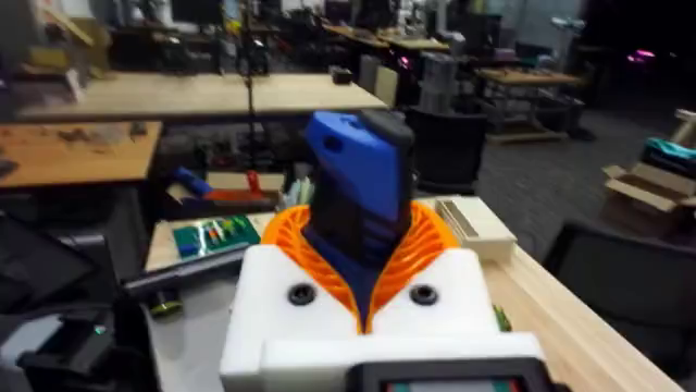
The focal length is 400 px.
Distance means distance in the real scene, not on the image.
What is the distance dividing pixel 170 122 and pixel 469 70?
337.6 cm

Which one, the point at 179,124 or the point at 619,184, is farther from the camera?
the point at 619,184

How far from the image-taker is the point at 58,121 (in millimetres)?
2069

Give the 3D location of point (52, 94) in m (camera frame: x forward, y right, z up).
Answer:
(2.424, -1.831, 0.587)

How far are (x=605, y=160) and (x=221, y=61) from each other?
3842 millimetres

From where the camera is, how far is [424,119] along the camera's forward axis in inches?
74.77

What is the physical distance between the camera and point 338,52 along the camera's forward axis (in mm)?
4498

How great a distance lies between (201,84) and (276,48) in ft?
5.561

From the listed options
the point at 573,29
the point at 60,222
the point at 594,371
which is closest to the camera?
the point at 594,371

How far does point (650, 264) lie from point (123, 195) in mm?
1725

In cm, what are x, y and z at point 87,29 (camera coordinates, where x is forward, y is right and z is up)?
(281.1, -187.7, 113.7)

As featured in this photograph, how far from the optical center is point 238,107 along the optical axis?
2335 millimetres

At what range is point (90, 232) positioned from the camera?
1.364 m

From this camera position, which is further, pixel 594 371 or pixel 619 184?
pixel 619 184

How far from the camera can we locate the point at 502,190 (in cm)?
324.0

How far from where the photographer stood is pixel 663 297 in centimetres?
99.3

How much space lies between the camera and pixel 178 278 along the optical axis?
281 millimetres

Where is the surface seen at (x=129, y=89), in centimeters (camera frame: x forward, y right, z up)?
(254.8, -142.8, 64.5)

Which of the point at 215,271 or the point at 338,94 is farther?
the point at 338,94

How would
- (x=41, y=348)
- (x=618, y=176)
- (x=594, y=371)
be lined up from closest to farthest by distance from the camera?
(x=41, y=348), (x=594, y=371), (x=618, y=176)

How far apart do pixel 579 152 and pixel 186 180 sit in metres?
4.219

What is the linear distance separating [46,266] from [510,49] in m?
4.886

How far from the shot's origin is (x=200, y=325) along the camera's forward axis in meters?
0.294
